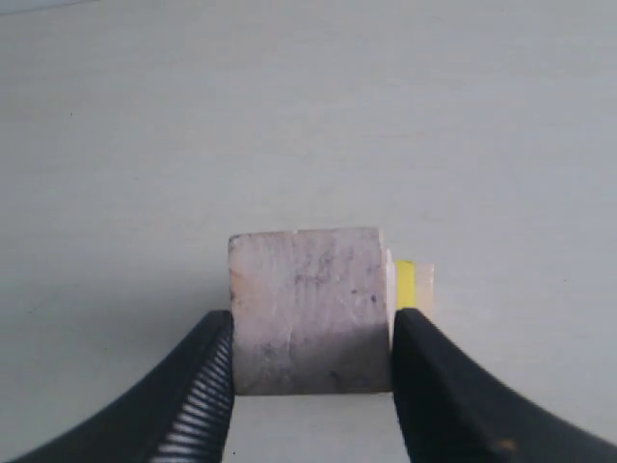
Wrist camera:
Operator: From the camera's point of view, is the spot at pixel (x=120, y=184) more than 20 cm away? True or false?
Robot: True
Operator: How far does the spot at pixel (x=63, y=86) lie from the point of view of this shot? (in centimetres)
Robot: 53.2 cm
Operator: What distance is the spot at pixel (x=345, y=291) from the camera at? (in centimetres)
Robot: 11.2 cm
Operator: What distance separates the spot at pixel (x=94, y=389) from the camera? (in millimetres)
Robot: 407 mm
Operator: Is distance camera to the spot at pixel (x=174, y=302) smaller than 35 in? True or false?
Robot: True
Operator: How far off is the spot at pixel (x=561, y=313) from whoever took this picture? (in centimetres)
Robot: 34.1 cm
